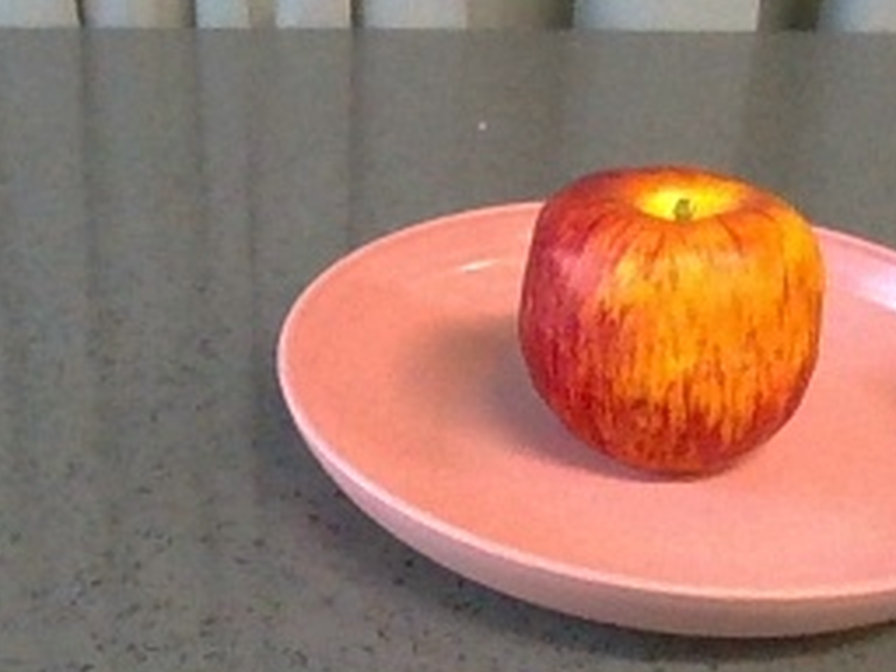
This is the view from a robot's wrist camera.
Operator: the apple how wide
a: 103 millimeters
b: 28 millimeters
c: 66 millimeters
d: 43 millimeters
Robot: c
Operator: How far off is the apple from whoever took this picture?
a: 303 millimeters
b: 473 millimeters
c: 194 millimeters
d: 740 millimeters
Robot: a
